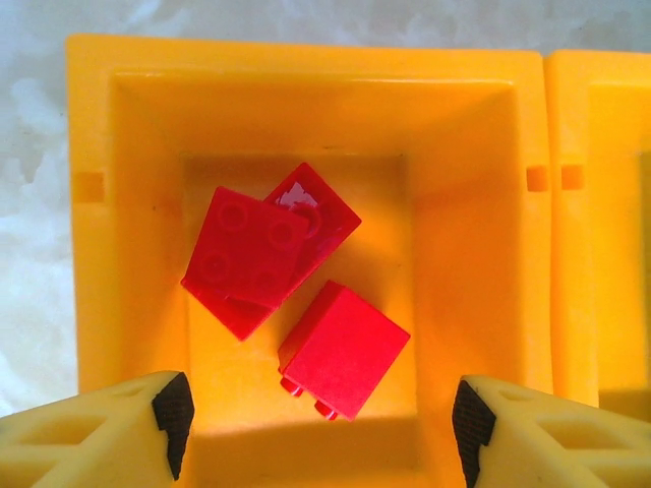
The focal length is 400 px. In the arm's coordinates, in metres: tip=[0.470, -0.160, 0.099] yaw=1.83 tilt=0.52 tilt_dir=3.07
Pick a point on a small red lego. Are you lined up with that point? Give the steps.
Small red lego: at (336, 356)
Spot straight below the gripper: (296, 348)
Error right in the picture ≈ 0.014 m
Error up in the picture ≈ -0.003 m
Picture right, in the arm's axes = (cos(yaw), sin(yaw)) = (cos(1.83), sin(1.83)) = (-0.256, 0.967)
Picture up, in the arm's axes = (-sin(yaw), cos(yaw)) = (-0.967, -0.256)
Move = error right × picture right + error up × picture up = 0.014 × (-0.256, 0.967) + (-0.003) × (-0.967, -0.256) = (-0.001, 0.014) m
Target = tip + move = (0.470, -0.160) + (-0.001, 0.014) = (0.469, -0.146) m
Distance to move = √((-0.001)² + 0.014²) = 0.014 m
Lined up (within 0.02 m)? 0.014 < 0.02, so yes
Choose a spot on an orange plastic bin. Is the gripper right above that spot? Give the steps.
Orange plastic bin: at (428, 139)
Spot straight below the gripper: (296, 348)
Error right in the picture ≈ 0.048 m
Error up in the picture ≈ 0.076 m
Picture right, in the arm's axes = (cos(yaw), sin(yaw)) = (cos(1.83), sin(1.83)) = (-0.256, 0.967)
Picture up, in the arm's axes = (-sin(yaw), cos(yaw)) = (-0.967, -0.256)
Move = error right × picture right + error up × picture up = 0.048 × (-0.256, 0.967) + 0.076 × (-0.967, -0.256) = (-0.086, 0.027) m
Target = tip + move = (0.470, -0.160) + (-0.086, 0.027) = (0.384, -0.133) m
Distance to move = √((-0.086)² + 0.027²) = 0.090 m
Lined up (within 0.02 m)? 0.090 ≥ 0.02, so no
